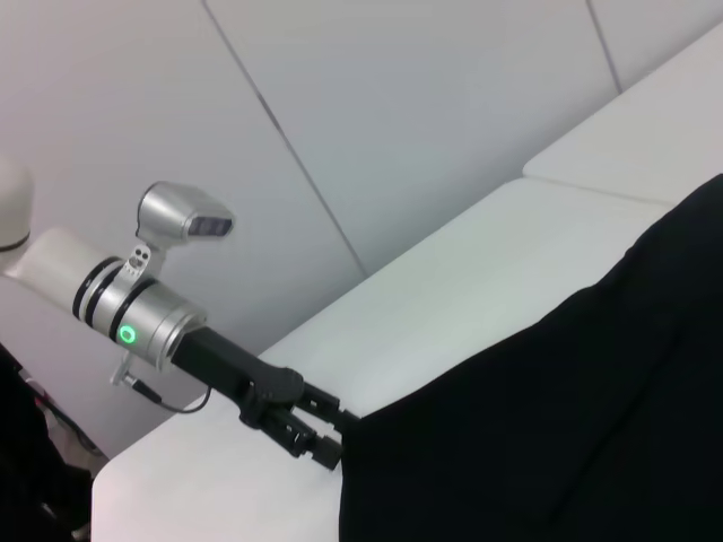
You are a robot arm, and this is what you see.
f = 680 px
(1) Which is further off, the shirt seen at (565, 429) or the pale panelled wall seen at (395, 113)?
Solution: The pale panelled wall.
(2) How far away from the viewer does the spot at pixel (226, 134) sit? Report lengths in m. No need to be exact.
Solution: 0.75 meters.
(3) Nearer to camera: the spot at pixel (589, 440), or the spot at pixel (111, 456)?
Solution: The spot at pixel (589, 440).
(4) Give me the depth of the spot at pixel (495, 436). Report lengths in m. No need to be exact.
Solution: 0.48 meters.
(5) From the camera, how far is the spot at pixel (177, 421)? Report lengths in m. No need to be exact.
Solution: 0.74 meters.
(6) Could you estimate how far the spot at pixel (315, 241) is from the camera? Report lengths in m. No need to be exact.
Solution: 0.83 meters.
(7) How far back from the lens is the spot at pixel (121, 225)? Report lengths in m. No need to be exact.
Solution: 0.75 meters.
